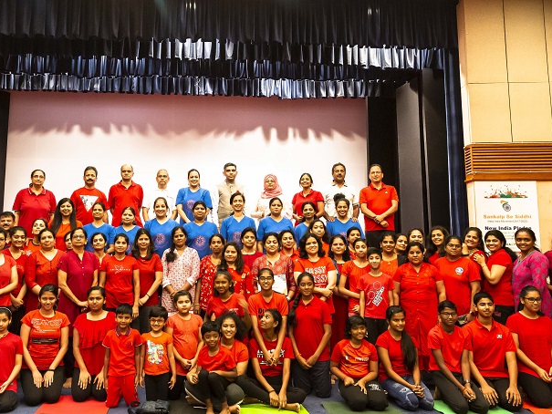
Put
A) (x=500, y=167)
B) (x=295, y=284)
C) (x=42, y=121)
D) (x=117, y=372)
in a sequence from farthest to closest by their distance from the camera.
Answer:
(x=42, y=121)
(x=500, y=167)
(x=295, y=284)
(x=117, y=372)

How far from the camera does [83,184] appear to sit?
8.96 meters

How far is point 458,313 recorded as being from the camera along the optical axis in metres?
4.79

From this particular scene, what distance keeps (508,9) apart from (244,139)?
4547mm

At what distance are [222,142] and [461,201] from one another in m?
4.23

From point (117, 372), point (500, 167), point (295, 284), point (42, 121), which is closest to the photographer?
point (117, 372)

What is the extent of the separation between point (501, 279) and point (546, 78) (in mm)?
3864

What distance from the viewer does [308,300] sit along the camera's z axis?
4.46m

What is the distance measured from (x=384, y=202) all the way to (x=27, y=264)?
157 inches

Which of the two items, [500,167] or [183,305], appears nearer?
[183,305]

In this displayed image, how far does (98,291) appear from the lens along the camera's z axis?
13.5ft

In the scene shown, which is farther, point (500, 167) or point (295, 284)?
point (500, 167)

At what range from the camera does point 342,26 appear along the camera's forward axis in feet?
23.6

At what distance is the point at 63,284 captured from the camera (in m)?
4.39

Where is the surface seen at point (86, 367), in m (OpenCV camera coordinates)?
(-1.57, 1.33, 4.14)

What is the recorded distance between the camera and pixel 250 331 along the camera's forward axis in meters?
4.34

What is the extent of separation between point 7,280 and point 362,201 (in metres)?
4.02

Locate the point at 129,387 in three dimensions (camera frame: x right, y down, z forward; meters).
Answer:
(-1.16, 1.42, 3.96)

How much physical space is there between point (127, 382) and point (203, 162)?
5814 millimetres

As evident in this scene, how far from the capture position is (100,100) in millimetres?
9143

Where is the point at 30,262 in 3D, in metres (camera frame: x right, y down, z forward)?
(-2.20, 0.49, 4.44)

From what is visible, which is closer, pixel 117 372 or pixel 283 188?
pixel 117 372

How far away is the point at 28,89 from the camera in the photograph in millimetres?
8373
